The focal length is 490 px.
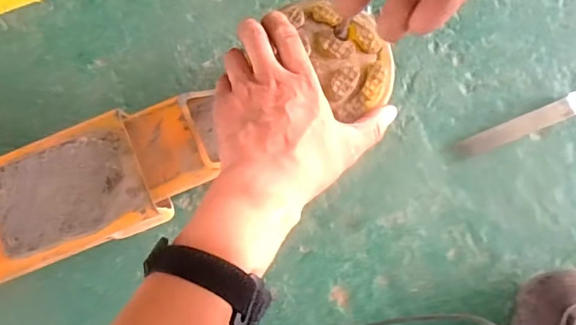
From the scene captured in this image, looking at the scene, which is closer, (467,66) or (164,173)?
(164,173)

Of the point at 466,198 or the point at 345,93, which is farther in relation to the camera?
the point at 466,198

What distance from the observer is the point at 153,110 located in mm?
434

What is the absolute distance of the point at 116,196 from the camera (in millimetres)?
400

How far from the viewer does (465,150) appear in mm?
540

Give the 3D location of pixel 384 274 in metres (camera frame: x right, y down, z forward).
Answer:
(0.098, 0.117, 0.525)

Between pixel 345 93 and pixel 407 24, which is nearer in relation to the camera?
pixel 407 24

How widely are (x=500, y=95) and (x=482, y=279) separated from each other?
0.19 meters

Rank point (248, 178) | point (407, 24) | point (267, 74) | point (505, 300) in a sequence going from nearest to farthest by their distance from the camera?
point (407, 24)
point (248, 178)
point (267, 74)
point (505, 300)

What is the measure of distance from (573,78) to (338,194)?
0.26 m

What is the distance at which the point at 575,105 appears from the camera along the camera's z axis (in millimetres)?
542

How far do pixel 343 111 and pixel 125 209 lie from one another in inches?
7.72

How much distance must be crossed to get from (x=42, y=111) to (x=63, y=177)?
0.17m

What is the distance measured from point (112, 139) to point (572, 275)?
0.44 m

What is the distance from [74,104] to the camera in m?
0.53

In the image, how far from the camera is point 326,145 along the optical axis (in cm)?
36.7

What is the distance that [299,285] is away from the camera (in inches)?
20.43

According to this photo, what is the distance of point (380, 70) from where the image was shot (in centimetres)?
41.6

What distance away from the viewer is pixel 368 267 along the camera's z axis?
524mm

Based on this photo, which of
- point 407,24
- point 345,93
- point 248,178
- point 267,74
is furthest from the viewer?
point 345,93

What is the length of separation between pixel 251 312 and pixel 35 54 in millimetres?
414

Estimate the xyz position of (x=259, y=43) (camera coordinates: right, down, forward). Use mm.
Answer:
(-23, -87, 374)

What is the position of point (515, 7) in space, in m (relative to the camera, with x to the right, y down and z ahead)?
(0.230, -0.157, 0.559)
